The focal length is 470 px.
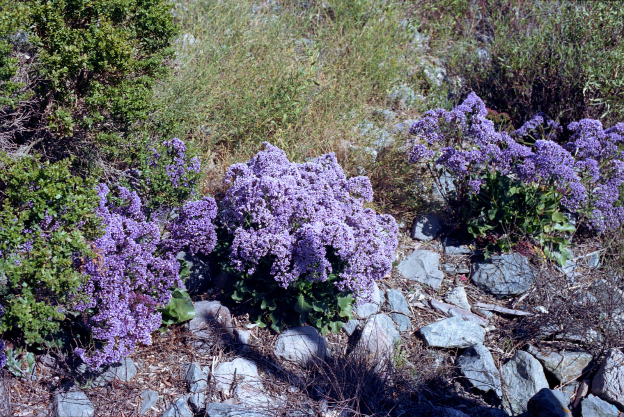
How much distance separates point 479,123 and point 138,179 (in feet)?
10.5

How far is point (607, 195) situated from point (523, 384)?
90.0 inches

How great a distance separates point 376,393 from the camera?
325 cm

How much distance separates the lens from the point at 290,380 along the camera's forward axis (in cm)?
337

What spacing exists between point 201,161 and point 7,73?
73.3 inches

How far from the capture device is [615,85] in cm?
557

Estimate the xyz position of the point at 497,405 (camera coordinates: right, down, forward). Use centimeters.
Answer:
(142, 151, 358)

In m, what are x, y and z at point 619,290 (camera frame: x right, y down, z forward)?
(3.00, 0.80, 4.54)

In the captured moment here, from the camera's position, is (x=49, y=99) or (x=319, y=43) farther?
(x=319, y=43)

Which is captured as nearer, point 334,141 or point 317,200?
point 317,200

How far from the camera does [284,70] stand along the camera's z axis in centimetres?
580

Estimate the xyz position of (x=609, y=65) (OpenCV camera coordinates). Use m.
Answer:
(3.58, -1.72, 5.61)

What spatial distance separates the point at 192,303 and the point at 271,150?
1.41 m

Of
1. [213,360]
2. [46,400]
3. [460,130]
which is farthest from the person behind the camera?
[460,130]

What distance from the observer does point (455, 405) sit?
3.49m

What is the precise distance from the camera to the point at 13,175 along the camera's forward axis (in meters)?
2.75

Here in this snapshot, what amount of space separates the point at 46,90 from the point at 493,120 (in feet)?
15.1

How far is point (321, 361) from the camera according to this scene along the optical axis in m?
3.44

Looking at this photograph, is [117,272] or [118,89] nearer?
[117,272]

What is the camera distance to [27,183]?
281cm

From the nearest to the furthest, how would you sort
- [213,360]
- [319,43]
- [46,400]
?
[46,400], [213,360], [319,43]

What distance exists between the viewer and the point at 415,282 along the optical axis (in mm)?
4672

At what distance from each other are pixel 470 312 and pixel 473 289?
324 mm
